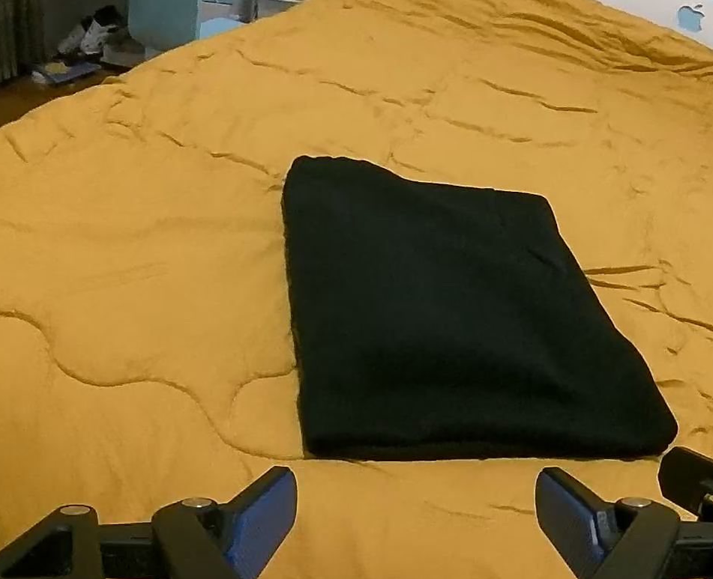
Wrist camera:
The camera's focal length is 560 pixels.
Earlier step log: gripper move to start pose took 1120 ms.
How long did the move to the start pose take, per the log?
It took 1120 ms.
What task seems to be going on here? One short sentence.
It looks like a piece of dark cloth is being folded.
Checking: how far is point 492,88 from my camera right now? (Unit: inches) Leave out the unit.
43.6
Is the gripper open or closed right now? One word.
Open
Which has the larger depth value, point 126,175 or point 283,153?
point 283,153
Checking: how far is the black garment at 450,309 from my camera right now? (Unit: inches) Leave out the unit.
16.4
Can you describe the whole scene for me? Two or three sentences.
A dark piece of fabric, folded into a rough four-sided shape, lies on a mustard-yellow quilted cover. Black gripper parts with bluish pads show at the bottom left and bottom right. Some clutter is visible in the top left background, and part of a pale surface with a blue apple logo is in the top right corner.
Depth of point 259,115 minus depth of the yellow quilt at 76,264? (Unit: inches) Leave out the unit.
12.5
